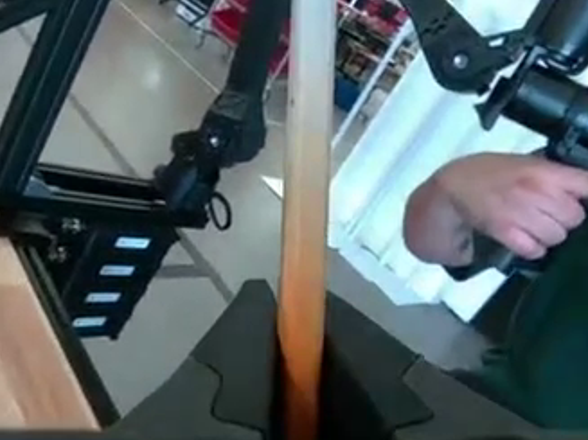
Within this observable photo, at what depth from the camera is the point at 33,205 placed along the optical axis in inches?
23.15

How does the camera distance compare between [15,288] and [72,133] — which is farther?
[72,133]

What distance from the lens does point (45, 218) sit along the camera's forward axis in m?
0.610

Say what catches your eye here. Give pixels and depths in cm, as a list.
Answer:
- knife (304, 160): 8.2 cm

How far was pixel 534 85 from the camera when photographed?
55.0cm

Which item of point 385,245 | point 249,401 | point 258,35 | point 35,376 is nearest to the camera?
point 249,401

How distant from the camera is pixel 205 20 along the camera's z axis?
4.491 metres

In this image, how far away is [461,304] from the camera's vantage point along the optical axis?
3.650 m

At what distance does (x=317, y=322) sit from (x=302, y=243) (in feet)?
0.037

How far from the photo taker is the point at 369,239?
3.854 m

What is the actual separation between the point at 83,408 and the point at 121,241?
32.4 cm

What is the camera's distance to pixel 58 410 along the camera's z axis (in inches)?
15.48

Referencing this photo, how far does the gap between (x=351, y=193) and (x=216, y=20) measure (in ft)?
5.867

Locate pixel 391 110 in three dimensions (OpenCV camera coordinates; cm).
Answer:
(60.8, -70.2, 379.3)

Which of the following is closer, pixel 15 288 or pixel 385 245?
pixel 15 288

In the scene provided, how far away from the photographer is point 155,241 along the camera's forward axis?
2.464ft

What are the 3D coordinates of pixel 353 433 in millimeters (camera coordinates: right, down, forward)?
(7, 25, 69)

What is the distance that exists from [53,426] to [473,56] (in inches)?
19.95
